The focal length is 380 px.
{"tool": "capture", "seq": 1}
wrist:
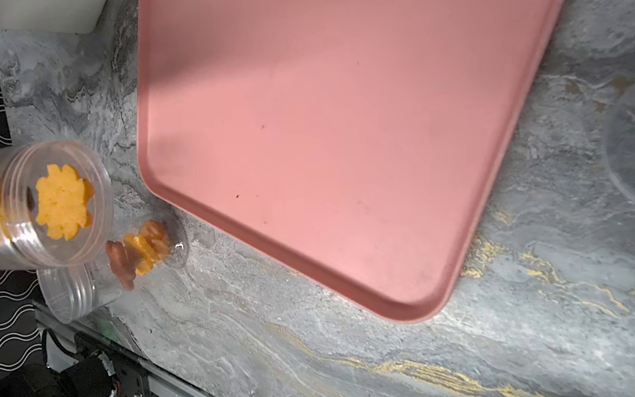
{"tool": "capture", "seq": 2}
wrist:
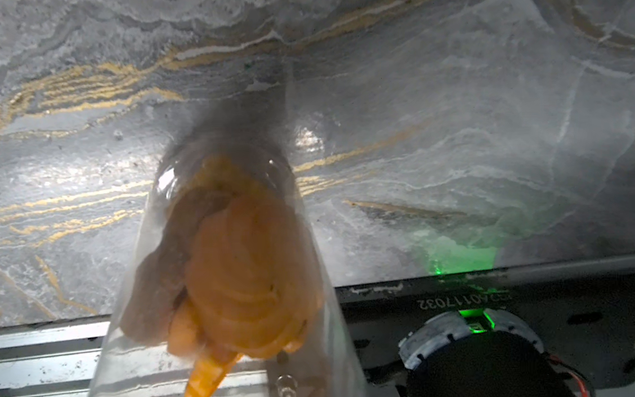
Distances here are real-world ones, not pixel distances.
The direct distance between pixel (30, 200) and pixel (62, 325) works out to 69 millimetres.
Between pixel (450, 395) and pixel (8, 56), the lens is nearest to pixel (8, 56).
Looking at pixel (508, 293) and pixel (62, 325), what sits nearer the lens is pixel (62, 325).
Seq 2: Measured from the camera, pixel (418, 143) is 163 millimetres away.
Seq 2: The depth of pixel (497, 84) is 159 millimetres.
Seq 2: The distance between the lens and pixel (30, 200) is 138 millimetres.
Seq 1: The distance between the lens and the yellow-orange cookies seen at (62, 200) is 180 millimetres.
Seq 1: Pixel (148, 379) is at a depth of 456 millimetres.
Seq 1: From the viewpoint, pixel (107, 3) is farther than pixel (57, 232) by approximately 194 millimetres.
